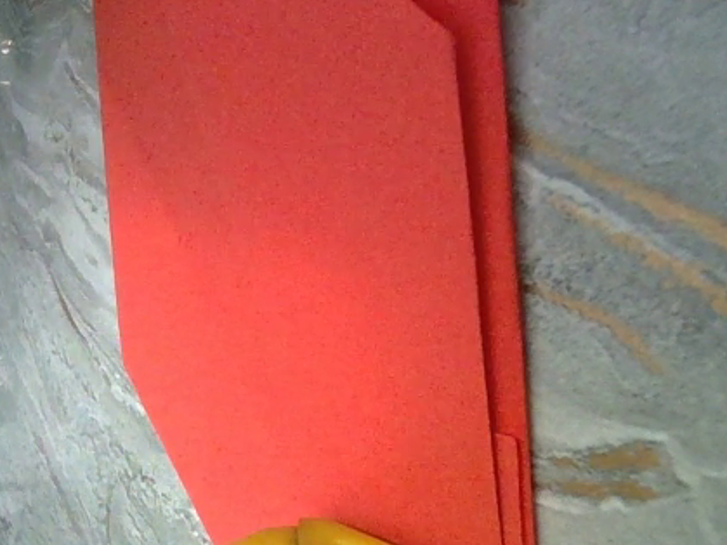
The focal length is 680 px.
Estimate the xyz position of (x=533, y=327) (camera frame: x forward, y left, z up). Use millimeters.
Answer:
(70, -17, -6)

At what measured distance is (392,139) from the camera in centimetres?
7.6

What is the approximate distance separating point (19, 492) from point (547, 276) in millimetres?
218

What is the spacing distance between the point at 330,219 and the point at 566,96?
0.03 meters

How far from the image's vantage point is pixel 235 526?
0.11 meters

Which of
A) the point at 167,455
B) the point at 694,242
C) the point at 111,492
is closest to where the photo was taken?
the point at 694,242

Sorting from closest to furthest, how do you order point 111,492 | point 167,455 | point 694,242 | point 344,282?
point 694,242
point 344,282
point 167,455
point 111,492

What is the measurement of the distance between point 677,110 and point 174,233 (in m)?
0.08

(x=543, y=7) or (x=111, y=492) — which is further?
(x=111, y=492)

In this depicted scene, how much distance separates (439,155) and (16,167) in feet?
0.52

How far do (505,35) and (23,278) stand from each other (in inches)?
6.74

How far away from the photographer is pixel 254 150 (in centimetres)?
9.5

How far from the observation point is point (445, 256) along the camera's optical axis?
74 mm

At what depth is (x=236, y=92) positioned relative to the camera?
0.318 feet

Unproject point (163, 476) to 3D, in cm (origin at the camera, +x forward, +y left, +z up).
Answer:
(13.5, 4.1, -4.2)

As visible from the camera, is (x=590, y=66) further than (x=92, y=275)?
No

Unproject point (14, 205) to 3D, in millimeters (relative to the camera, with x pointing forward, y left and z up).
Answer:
(192, 103, 20)

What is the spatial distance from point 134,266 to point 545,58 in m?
0.09

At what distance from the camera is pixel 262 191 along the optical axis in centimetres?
9.5

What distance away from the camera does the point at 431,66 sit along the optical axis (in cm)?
7.1

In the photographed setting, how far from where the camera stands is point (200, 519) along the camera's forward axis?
0.411 feet

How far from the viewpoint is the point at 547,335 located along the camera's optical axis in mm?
69

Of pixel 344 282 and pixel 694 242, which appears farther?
pixel 344 282
